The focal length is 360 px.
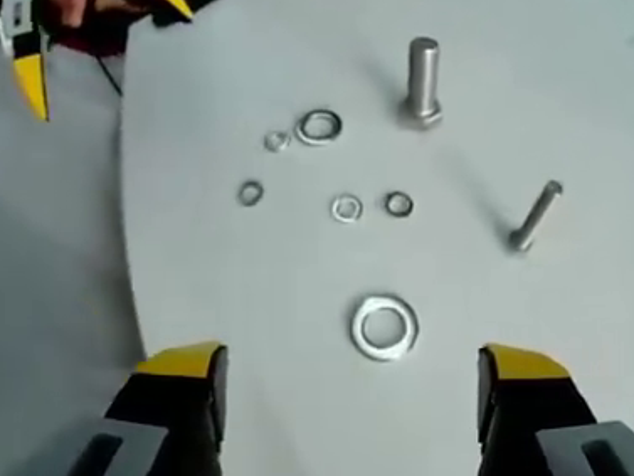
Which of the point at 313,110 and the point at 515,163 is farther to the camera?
the point at 313,110

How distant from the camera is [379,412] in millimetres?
159

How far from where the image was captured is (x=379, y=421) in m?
0.157

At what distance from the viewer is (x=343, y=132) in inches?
9.61

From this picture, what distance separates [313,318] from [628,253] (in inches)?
7.87

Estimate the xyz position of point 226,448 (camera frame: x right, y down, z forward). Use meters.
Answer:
(-0.048, 0.112, 0.161)

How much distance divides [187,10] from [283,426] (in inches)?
11.72

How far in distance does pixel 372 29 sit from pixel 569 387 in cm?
33.7

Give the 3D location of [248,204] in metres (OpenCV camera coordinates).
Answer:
(-0.045, -0.021, 0.229)

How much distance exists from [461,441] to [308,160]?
7.63 inches

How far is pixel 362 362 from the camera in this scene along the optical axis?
0.565 feet

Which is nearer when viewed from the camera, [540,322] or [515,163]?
[540,322]

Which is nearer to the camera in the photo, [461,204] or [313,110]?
[461,204]

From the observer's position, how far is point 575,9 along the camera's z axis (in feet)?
0.954

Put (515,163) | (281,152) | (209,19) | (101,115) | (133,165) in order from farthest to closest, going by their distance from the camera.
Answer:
(209,19), (101,115), (133,165), (281,152), (515,163)

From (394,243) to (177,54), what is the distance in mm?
324

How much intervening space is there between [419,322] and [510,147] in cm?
13.7

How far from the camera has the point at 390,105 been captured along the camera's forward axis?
249 millimetres

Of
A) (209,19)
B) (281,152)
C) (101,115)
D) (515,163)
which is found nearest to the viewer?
(515,163)

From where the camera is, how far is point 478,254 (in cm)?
18.6

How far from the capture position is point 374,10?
0.322 m

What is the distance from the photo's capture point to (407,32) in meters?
0.294

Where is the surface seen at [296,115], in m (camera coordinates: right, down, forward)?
(-0.016, -0.093, 0.260)
